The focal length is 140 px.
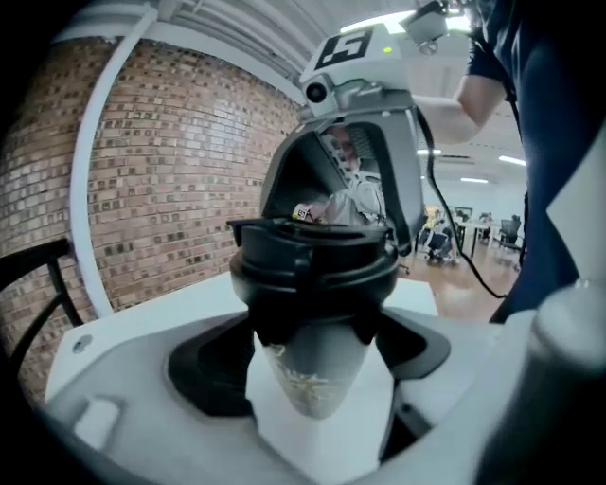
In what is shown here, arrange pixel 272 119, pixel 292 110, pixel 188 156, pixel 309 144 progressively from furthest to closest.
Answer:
pixel 292 110 > pixel 272 119 > pixel 188 156 > pixel 309 144

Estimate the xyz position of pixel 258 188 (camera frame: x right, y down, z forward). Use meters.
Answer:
(-0.436, -0.475, 1.182)

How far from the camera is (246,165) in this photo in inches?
41.15

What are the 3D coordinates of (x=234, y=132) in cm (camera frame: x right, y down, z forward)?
(-58.5, -86.9, 89.0)

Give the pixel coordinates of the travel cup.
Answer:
(317,364)

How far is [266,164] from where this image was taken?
120.4cm

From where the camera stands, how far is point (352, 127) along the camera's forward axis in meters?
0.085

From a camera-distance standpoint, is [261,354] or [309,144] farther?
[261,354]

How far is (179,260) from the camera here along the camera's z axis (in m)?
0.728

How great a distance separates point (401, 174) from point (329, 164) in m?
0.088

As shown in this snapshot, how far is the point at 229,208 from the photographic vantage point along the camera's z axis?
39.09 inches

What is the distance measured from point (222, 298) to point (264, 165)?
48.65 inches

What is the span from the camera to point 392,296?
31.7 centimetres

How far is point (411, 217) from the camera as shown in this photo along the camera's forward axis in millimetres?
62

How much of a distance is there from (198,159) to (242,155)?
364 millimetres

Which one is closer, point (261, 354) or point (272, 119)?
point (261, 354)

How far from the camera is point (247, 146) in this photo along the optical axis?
1.015m

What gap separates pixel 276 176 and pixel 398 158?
0.305 feet
